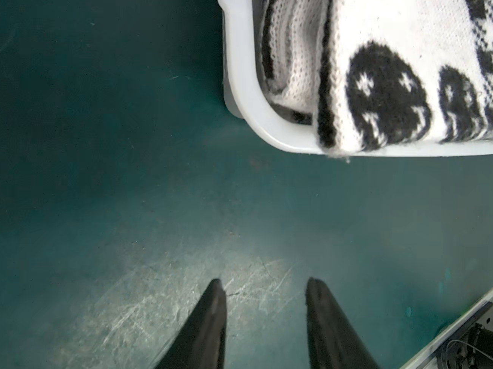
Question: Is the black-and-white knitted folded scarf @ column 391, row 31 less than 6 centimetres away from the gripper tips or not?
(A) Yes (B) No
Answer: B

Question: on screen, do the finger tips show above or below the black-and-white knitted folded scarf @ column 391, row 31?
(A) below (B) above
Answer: A

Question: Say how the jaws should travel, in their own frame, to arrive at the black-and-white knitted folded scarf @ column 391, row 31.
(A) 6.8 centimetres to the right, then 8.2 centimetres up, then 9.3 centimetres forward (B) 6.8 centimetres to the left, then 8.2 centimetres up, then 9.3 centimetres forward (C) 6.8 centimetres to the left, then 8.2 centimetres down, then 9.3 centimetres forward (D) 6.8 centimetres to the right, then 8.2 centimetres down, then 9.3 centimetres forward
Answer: A

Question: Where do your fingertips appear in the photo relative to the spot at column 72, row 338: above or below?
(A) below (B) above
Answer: B

